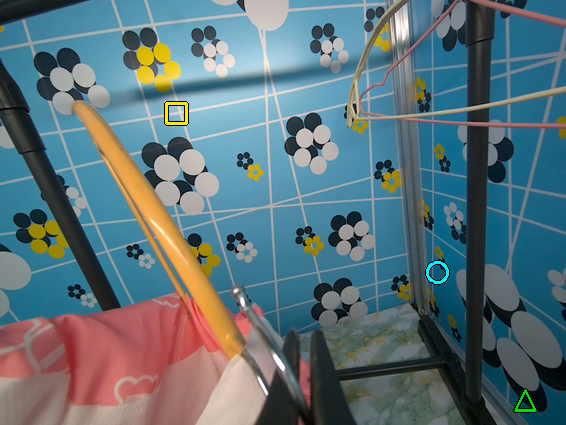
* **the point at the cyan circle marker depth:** 23.8 in.
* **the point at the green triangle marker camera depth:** 16.3 in.
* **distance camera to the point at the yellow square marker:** 21.3 in.
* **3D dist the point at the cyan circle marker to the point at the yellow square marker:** 28.4 in.
